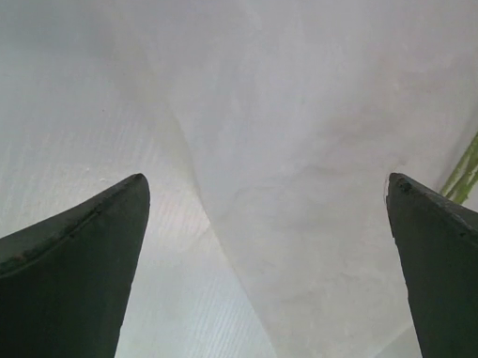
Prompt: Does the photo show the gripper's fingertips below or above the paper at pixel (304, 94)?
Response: In the photo, the gripper's fingertips are below the paper at pixel (304, 94).

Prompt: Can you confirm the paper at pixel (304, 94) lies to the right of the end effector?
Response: Yes

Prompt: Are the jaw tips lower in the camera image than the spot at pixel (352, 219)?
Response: No.

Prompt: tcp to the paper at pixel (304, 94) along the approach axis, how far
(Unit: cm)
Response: That'd be 9.5 centimetres.

